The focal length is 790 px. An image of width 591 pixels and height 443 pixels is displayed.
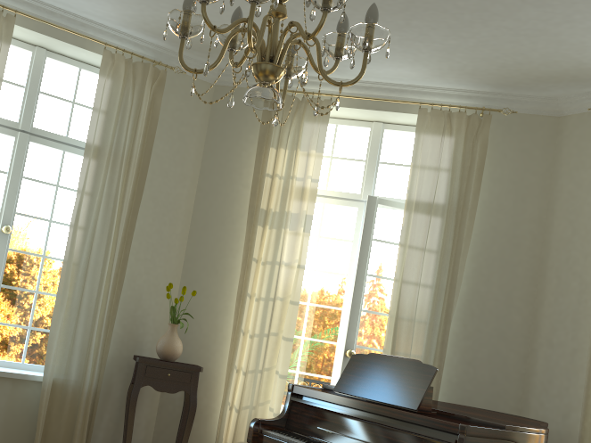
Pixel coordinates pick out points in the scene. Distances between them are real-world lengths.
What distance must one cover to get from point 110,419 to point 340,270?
7.36ft

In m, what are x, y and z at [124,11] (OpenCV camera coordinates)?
(-1.26, -1.54, 5.80)

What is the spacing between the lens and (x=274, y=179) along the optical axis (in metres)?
6.42

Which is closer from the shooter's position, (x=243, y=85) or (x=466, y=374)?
(x=466, y=374)

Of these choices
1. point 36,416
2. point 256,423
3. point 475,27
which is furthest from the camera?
point 36,416

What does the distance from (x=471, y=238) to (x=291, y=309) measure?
1471 millimetres

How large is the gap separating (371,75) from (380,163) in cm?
81

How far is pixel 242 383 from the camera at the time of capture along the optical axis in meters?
6.10

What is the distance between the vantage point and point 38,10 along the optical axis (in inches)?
231

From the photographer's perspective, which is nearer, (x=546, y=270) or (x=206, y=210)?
(x=546, y=270)

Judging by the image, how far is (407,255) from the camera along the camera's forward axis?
607 cm

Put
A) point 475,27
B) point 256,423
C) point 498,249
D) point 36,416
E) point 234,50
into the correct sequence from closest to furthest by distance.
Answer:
point 234,50
point 256,423
point 475,27
point 36,416
point 498,249

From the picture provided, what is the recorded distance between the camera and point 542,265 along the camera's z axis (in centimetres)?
614

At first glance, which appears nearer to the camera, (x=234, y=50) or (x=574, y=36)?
(x=234, y=50)

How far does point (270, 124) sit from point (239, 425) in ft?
8.00

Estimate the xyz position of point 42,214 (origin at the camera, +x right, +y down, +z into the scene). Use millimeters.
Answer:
(-2023, -59, 6205)

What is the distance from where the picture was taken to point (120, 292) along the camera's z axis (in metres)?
6.03

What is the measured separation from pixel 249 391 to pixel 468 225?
2118mm

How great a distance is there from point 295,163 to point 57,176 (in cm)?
193

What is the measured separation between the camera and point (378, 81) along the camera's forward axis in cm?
648

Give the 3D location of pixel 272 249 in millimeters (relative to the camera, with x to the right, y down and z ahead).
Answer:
(-186, 221, 6298)

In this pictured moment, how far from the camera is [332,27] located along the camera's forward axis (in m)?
5.56

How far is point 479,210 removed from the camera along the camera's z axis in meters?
6.30
